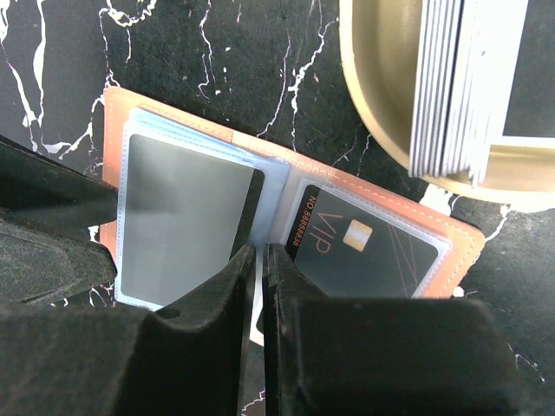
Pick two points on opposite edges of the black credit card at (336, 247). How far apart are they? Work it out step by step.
Real size ≈ 5.2 cm
Opposite edges: (292, 226), (417, 287)
Apparent size = sqrt((417 - 292)^2 + (287 - 226)^2) = 139 px
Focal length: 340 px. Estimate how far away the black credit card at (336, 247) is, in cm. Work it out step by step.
Distance = focal length * real size / apparent size = 340 * 5.2 / 139 = 12.7 cm
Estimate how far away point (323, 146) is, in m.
0.130
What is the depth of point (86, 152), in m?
0.178
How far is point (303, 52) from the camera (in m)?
0.120
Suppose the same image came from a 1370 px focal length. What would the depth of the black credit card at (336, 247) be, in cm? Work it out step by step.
Distance = focal length * real size / apparent size = 1370 * 5.2 / 139 = 51.3 cm
